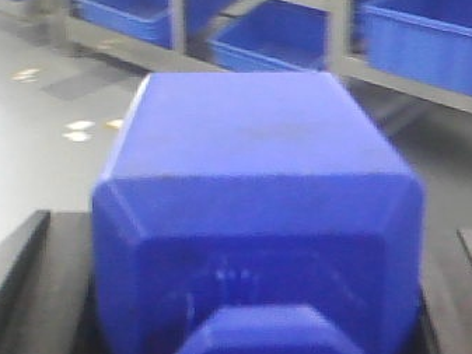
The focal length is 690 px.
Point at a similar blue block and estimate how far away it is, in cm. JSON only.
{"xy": [254, 196], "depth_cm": 8.6}
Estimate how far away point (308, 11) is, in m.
2.485
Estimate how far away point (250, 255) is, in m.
0.083
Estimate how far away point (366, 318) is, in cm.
8.6
